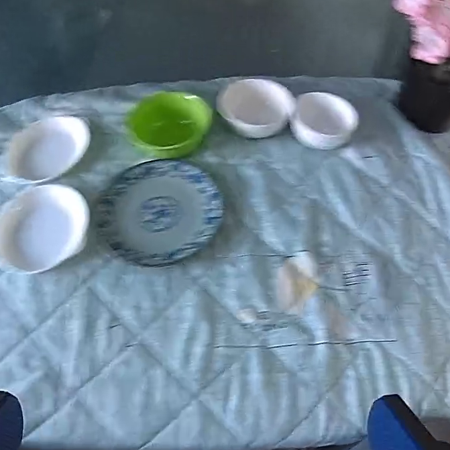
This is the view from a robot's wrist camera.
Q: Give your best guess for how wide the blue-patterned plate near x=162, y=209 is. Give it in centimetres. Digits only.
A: 16.7
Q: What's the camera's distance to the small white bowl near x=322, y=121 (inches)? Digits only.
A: 23.3
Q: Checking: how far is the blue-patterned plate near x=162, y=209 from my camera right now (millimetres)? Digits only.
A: 559
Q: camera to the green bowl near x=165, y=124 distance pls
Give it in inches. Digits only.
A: 24.6
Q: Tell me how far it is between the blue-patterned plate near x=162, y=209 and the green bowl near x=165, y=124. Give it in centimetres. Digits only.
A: 16.3
